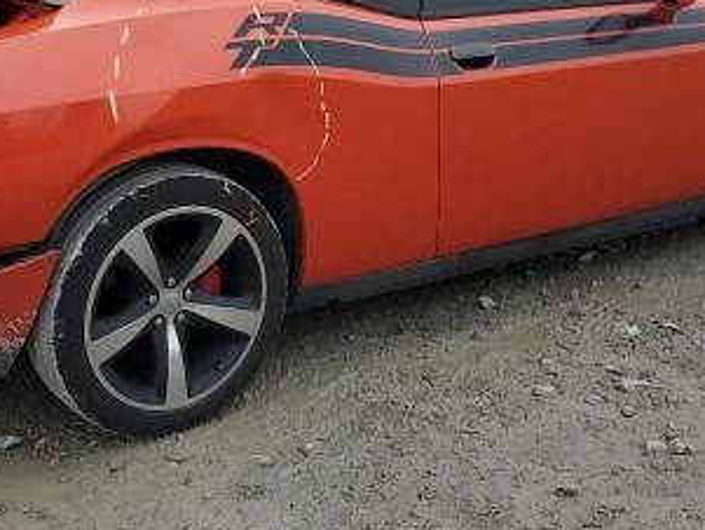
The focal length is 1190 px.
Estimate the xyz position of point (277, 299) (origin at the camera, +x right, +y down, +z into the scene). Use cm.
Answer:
(-22, 10, 346)

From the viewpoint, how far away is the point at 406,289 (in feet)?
13.6

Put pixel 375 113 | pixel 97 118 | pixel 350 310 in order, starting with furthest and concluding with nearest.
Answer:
pixel 350 310 → pixel 375 113 → pixel 97 118

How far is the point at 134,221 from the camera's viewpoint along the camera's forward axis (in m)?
3.08

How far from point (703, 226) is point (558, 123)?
4.77 feet

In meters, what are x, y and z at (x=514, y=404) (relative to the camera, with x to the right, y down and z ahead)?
(0.48, 0.41, 3.65)

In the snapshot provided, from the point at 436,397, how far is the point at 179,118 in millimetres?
1196

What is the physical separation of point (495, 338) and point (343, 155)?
3.12 feet

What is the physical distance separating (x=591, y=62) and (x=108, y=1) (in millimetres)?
1701

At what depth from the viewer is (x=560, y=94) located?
12.9ft

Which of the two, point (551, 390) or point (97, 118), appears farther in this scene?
point (551, 390)

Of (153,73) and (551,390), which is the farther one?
(551,390)

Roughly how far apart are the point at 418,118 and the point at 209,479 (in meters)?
1.23

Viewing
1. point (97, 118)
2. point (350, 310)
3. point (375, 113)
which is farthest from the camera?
point (350, 310)

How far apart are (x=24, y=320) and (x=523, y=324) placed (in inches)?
71.7

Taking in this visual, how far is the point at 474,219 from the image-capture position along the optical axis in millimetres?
3890

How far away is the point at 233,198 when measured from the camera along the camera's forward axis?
10.6 ft

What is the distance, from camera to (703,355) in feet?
13.2

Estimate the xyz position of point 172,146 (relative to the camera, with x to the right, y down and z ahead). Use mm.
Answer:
(-475, -311, 3104)

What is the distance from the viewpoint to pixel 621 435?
3505mm

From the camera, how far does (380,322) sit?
13.7 feet

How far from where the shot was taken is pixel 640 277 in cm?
459
